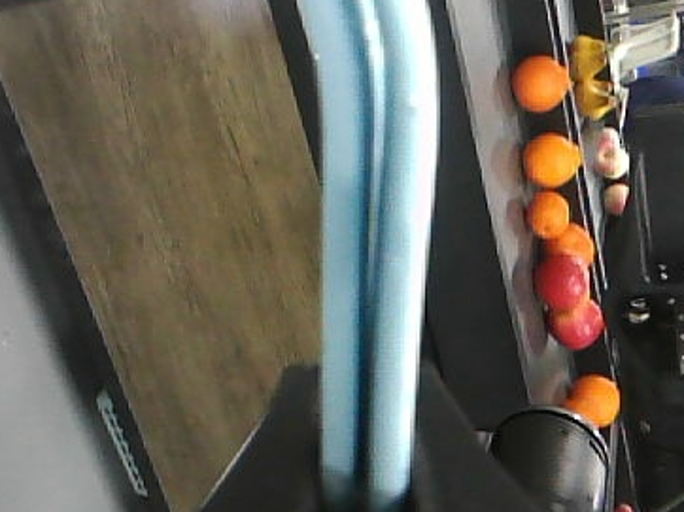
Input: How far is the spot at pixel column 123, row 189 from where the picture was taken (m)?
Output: It's 1.26 m away.
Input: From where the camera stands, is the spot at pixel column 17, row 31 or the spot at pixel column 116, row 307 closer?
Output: Going with the spot at pixel column 17, row 31.
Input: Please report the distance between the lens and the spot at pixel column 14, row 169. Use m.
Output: The depth is 1.40 m.
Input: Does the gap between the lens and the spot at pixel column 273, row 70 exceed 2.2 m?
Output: No
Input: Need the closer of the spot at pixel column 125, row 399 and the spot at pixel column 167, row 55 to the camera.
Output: The spot at pixel column 167, row 55 is closer to the camera.
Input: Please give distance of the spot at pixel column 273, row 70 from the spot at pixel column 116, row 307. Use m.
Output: They're about 0.47 m apart.
